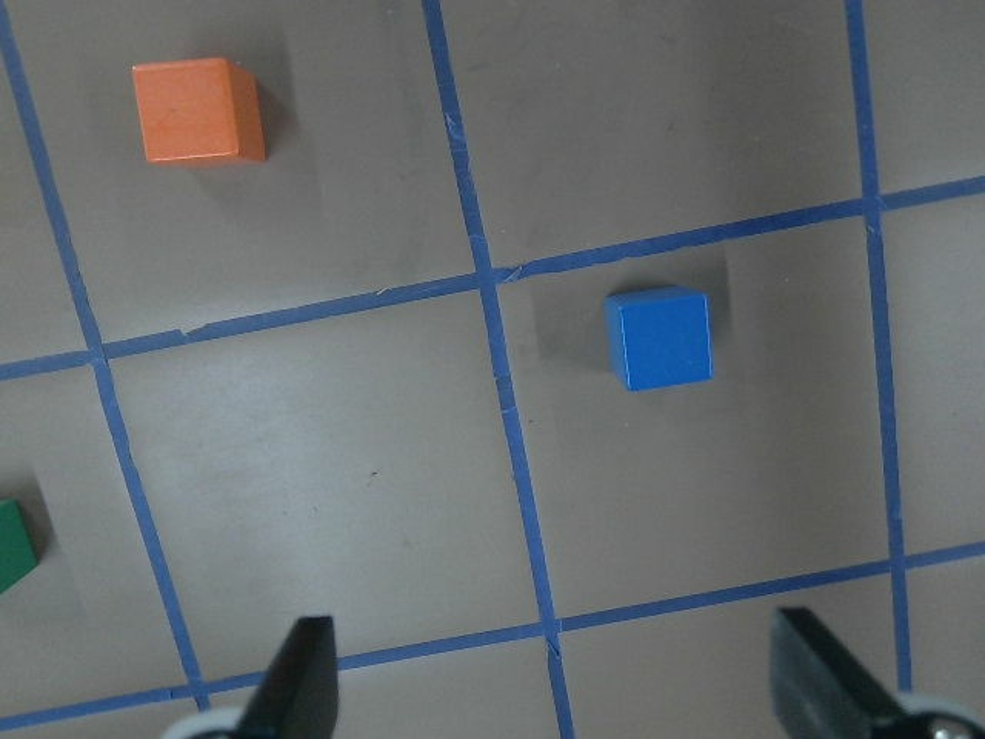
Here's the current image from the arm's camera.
Does the end effector have to travel left to line up with the blue block at column 662, row 337? Format: JSON Answer: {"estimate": false}
Compute the distance along the gripper's forward axis from the finger tips to the blue block at column 662, row 337. [cm] Format: JSON Answer: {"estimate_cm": 23.5}
To aim straight at the blue block at column 662, row 337, how far up or down in the gripper frame should the gripper travel (cm)? Format: JSON Use signs: + is down. Answer: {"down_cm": -4.9}
